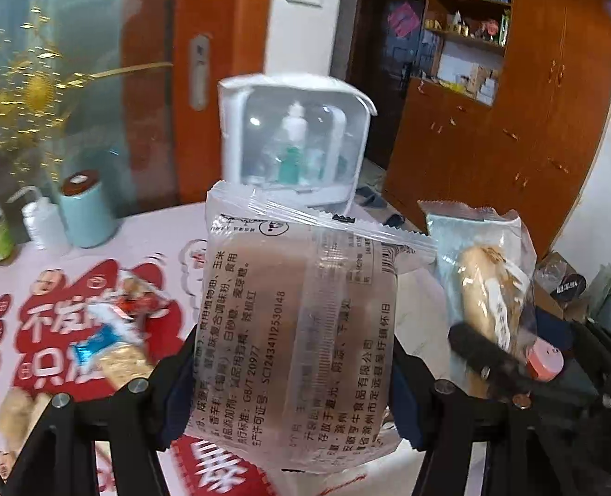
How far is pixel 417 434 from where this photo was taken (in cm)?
6.1

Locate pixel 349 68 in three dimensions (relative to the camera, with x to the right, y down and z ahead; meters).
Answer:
(0.516, -1.990, 2.692)

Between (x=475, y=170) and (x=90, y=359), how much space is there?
1.949 m

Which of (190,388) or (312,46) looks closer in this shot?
(190,388)

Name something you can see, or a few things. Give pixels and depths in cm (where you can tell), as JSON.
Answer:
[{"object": "blue-ended cracker packet", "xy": [115, 349], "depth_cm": 30.0}, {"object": "red-and-white wrapper", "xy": [139, 297], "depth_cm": 35.6}, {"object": "white squeeze bottle", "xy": [41, 221]}, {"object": "teal canister", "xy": [85, 212], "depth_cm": 41.6}, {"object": "clear snack packet", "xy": [299, 337]}]

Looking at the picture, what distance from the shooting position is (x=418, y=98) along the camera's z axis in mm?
1734

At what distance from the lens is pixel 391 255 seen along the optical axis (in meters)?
0.107

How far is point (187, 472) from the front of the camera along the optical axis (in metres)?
0.226

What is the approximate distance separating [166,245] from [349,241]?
0.488 m

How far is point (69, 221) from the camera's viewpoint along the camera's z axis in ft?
1.355

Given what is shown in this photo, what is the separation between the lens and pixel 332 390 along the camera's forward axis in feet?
0.283

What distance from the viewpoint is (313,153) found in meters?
0.516

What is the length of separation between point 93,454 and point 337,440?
0.261 ft

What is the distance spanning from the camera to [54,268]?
40.3 centimetres

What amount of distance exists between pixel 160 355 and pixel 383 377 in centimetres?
35.1

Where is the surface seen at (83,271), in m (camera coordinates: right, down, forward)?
(-0.412, 0.042, 0.414)

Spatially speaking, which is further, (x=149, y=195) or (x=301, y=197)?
(x=149, y=195)

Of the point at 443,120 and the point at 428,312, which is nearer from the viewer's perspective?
the point at 428,312
